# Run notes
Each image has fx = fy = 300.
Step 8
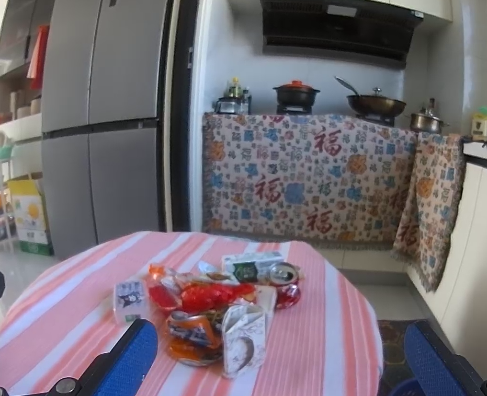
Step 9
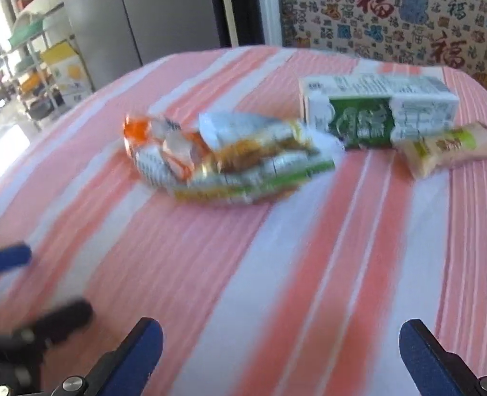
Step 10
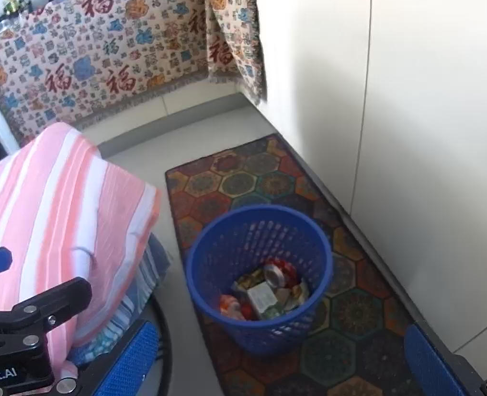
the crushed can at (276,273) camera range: 25 in
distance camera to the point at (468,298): 13 in
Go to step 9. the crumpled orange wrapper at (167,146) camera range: 7 in
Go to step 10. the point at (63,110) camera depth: 40 in
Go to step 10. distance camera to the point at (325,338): 23 in
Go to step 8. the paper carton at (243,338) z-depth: 13 in
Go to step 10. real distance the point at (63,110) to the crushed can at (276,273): 42 in
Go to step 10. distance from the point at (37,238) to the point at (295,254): 19 in
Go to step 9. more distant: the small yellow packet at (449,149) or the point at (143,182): the point at (143,182)
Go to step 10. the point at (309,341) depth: 23 in
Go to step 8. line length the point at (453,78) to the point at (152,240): 65 in
